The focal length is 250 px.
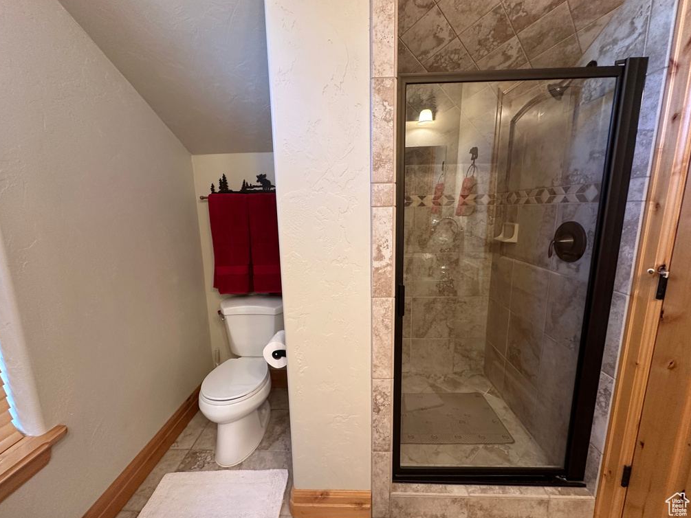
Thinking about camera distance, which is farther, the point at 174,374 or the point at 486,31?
the point at 174,374

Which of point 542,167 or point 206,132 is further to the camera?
point 206,132

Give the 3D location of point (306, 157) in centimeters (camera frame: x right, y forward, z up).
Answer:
(-13, 81, 33)

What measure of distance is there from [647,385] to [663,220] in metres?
0.54

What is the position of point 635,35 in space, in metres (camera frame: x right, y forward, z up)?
(1.00, 0.87, 0.77)

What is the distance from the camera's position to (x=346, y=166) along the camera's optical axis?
814mm

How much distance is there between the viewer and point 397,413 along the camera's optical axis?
1.03 m

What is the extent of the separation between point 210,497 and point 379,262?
4.44 ft

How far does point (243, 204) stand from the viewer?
5.26ft

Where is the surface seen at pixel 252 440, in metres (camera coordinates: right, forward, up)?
(-0.52, 1.40, -1.01)

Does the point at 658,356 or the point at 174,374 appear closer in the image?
the point at 658,356

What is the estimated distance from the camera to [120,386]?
114 centimetres

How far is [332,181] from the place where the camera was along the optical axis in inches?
32.4

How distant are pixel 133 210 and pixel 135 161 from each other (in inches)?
9.8

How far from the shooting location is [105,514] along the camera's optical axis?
3.39ft

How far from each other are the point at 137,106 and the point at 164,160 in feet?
0.88

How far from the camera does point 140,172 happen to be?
4.17ft

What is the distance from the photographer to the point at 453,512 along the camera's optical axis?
3.40ft

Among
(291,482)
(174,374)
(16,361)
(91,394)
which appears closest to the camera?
(16,361)

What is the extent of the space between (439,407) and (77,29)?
2.51 metres

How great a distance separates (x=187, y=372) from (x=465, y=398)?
1.79 metres

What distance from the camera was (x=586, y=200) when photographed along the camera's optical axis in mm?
1021

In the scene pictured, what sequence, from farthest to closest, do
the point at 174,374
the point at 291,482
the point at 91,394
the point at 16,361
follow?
the point at 174,374 → the point at 291,482 → the point at 91,394 → the point at 16,361
